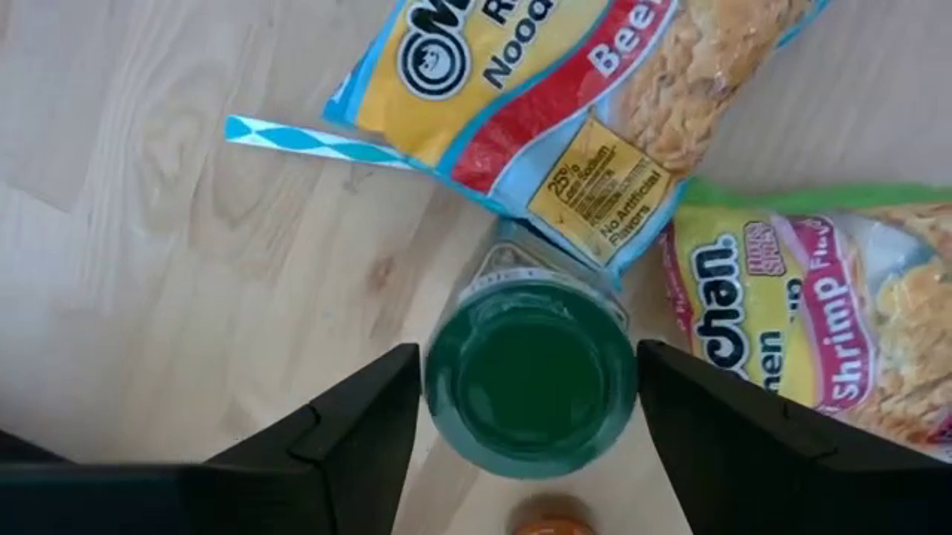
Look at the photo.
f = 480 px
Question: Tell me the up/down offset of the beef packet at [597, 89] relative to the end effector's line of sight in the wrist image. Round it.
Answer: Go 6 centimetres up.

Question: What distance is the shrimp packet at [812, 335] from the robot's fingertips? Round it.
Answer: Close to 10 centimetres.

Question: Looking down from my wrist, is the beef packet at [597, 89] off to my left?
Answer: nope

Question: Forward gap along the gripper's pointing direction between gripper tips and the beef packet at [597, 89]? Round it.
Answer: It's 5 centimetres.

Question: Please estimate the fingertips' distance from the green-lidded spice jar. Round it.
Answer: It's 2 centimetres.

